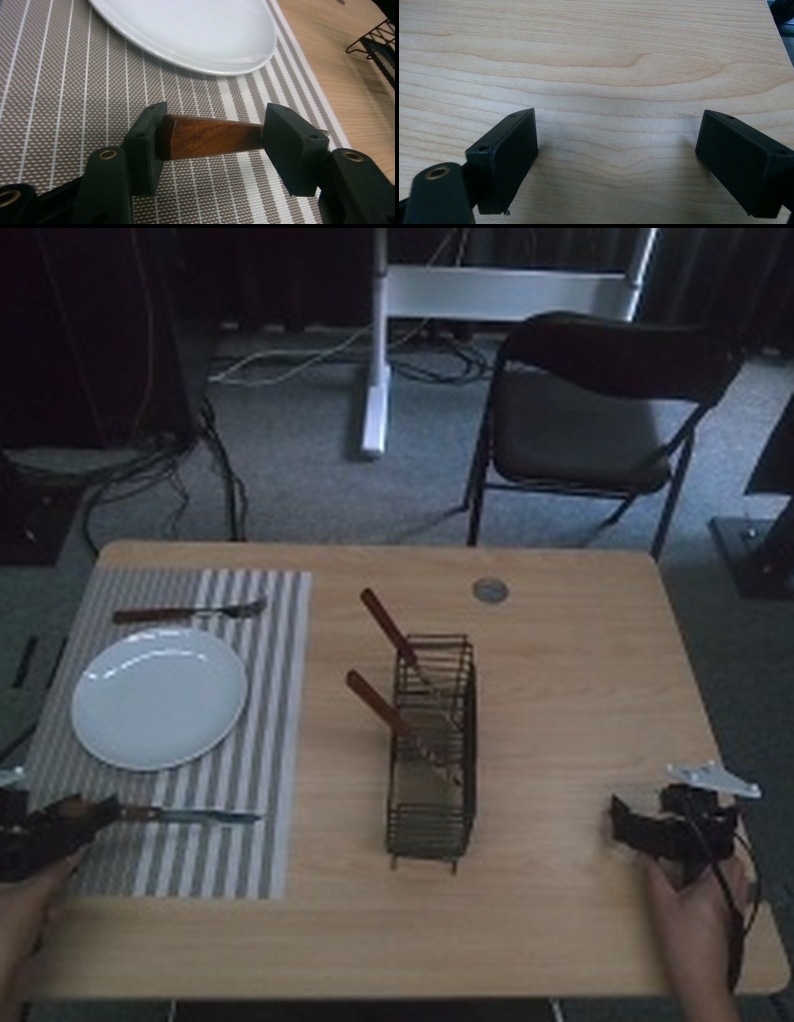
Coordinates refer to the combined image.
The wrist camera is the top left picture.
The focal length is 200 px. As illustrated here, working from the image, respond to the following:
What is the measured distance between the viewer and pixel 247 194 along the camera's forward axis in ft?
0.461

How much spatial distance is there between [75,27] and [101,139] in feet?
0.291

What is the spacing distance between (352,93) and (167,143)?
0.296 m

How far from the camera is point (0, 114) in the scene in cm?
10.5

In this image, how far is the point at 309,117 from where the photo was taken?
0.691ft

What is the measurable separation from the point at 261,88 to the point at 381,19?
0.570 m

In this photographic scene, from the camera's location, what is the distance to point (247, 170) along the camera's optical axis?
150 millimetres

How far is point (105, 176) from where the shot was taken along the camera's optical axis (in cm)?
5.7

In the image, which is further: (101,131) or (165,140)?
(101,131)

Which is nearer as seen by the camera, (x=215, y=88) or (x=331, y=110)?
(x=215, y=88)

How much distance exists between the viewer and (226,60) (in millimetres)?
185

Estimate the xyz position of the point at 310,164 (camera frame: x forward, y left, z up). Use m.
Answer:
(0.074, -0.042, -0.020)

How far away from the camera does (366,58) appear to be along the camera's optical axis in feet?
1.175

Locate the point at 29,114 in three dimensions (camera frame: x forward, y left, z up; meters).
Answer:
(0.110, 0.092, -0.001)

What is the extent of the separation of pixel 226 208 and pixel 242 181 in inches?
0.91

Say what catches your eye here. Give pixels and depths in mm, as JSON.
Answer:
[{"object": "wooden handle", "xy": [210, 135], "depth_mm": 95}]

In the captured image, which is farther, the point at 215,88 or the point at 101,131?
the point at 215,88

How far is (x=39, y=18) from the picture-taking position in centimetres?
13.9
